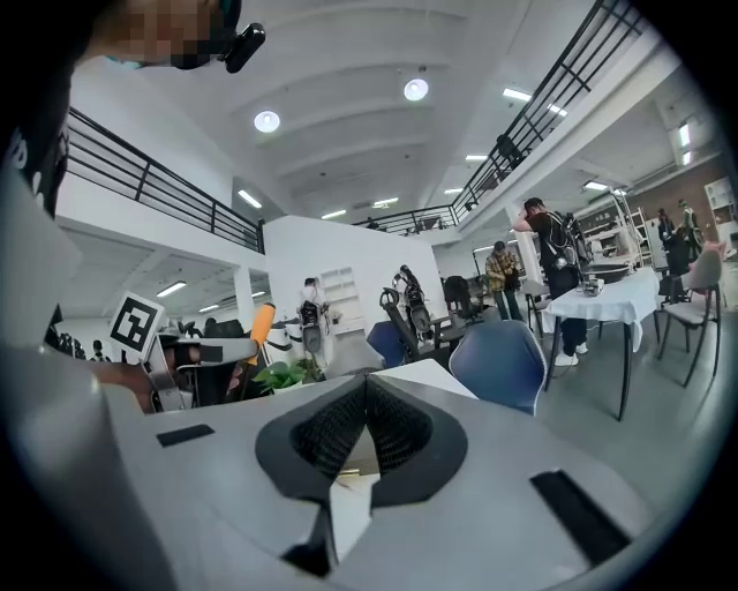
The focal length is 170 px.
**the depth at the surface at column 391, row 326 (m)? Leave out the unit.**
1.78

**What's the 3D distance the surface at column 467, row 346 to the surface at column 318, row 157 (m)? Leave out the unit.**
6.12

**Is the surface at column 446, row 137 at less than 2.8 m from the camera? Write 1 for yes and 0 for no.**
0

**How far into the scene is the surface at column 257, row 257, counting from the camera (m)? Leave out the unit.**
3.58

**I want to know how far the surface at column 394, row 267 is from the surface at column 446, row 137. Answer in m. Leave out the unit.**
4.30

